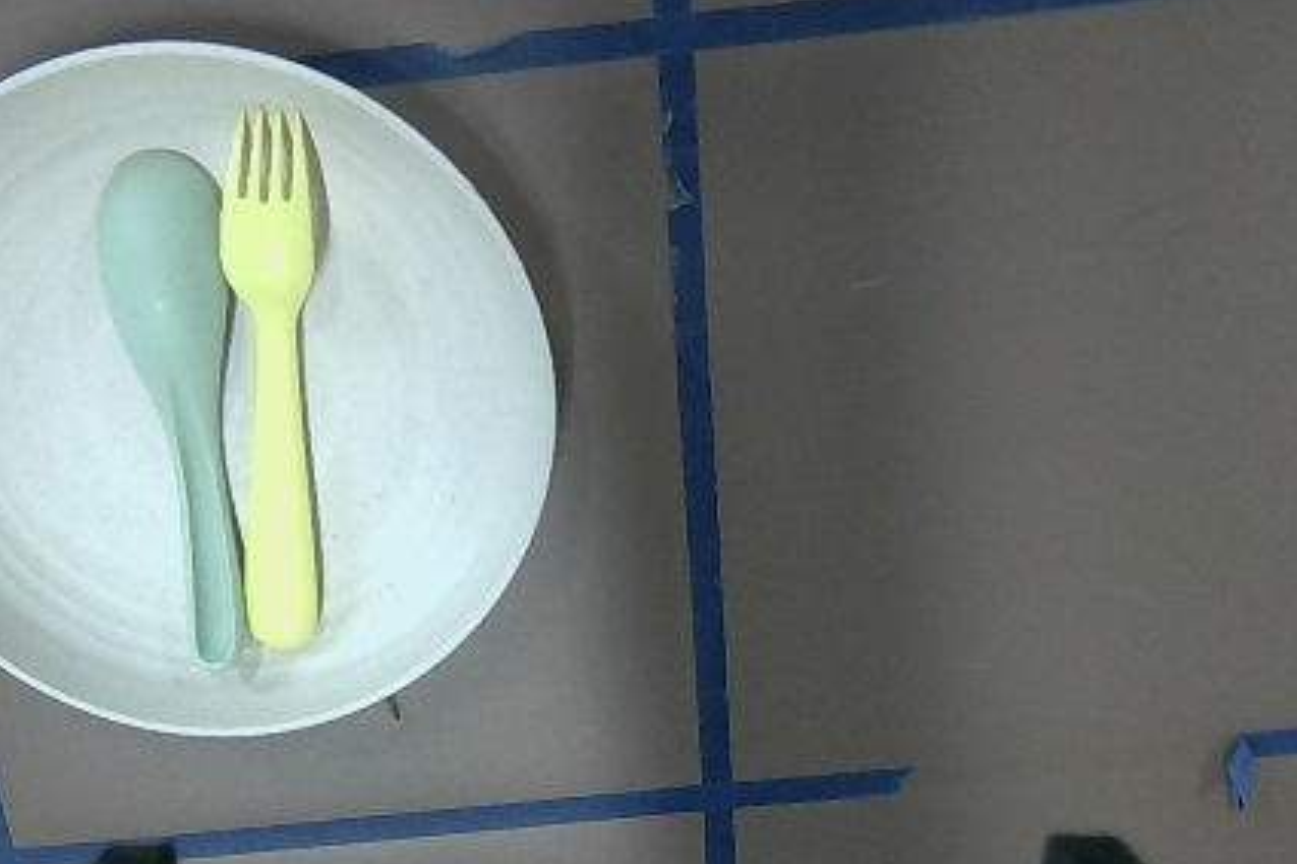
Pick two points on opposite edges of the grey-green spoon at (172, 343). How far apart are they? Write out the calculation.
Physical size ~ 15.1 cm
Endpoints: (150, 150), (209, 663)
Size in the image = sqrt((209 - 150)**2 + (663 - 150)**2) = 516 px
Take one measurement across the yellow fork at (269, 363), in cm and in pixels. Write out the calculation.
Physical size ~ 15.6 cm
Endpoints: (267, 111), (272, 645)
Size in the image = sqrt((272 - 267)**2 + (645 - 111)**2) = 534 px
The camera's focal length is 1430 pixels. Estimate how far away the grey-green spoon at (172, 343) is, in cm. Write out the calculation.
Distance from the camera = focal length * physical size / size in the image = 1430 * 15.1 / 516 = 41.8 cm
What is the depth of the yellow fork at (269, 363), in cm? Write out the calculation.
Distance from the camera = focal length * physical size / size in the image = 1430 * 15.6 / 534 = 41.8 cm
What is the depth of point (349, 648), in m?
0.44
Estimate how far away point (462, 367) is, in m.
0.41
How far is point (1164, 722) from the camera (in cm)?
45.9
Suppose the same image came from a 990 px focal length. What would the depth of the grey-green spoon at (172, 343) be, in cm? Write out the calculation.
Distance from the camera = focal length * physical size / size in the image = 990 * 15.1 / 516 = 29.0 cm
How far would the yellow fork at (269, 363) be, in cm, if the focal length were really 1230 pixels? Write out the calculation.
Distance from the camera = focal length * physical size / size in the image = 1230 * 15.6 / 534 = 35.9 cm
